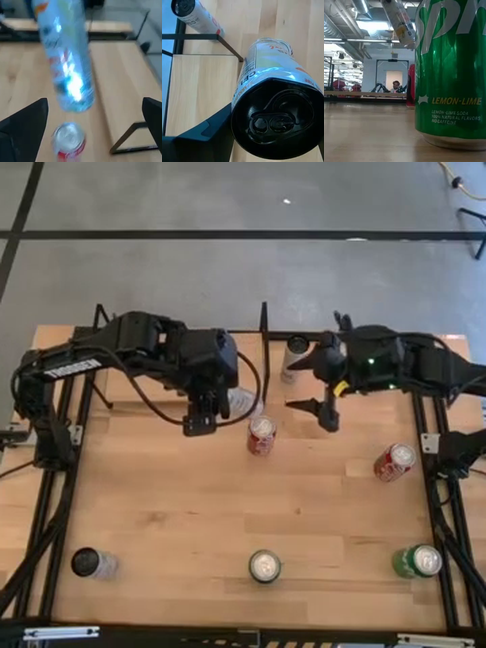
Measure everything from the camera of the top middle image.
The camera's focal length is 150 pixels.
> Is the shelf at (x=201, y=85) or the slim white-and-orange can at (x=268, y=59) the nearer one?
slim white-and-orange can
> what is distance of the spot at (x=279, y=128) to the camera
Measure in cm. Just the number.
7.8
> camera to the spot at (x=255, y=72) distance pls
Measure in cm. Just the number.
8.5
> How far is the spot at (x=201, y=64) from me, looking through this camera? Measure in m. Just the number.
0.417
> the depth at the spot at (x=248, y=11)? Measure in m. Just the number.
0.441
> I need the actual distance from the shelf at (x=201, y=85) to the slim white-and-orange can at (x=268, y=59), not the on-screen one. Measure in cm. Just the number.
33.8
